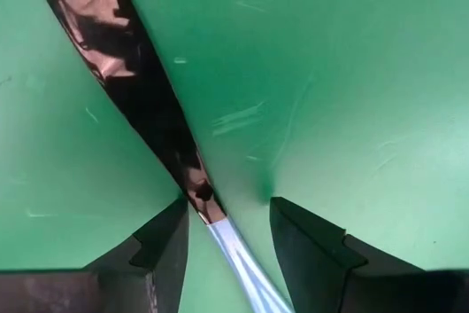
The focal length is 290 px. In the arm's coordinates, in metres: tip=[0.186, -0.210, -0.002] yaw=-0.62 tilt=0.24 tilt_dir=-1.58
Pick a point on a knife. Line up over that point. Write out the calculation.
Knife: pixel (181, 168)
Going straight down, the gripper lands at: (226, 205)
Gap right in the picture ≈ -0.016 m
Gap up in the picture ≈ 0.018 m
Picture right, in the arm's axes = (cos(yaw), sin(yaw)) = (cos(-0.62), sin(-0.62)) = (0.814, -0.581)
Picture up, in the arm's axes = (-sin(yaw), cos(yaw)) = (0.581, 0.814)
Move = gap right × picture right + gap up × picture up = -0.016 × (0.814, -0.581) + 0.018 × (0.581, 0.814) = (-0.003, 0.024) m
Goal = tip + move = (0.186, -0.210) + (-0.003, 0.024) = (0.183, -0.186) m
Length of the move = √((-0.003)² + 0.024²) = 0.024 m
Already lined up (within 0.02 m)? 0.024 ≥ 0.02, so no
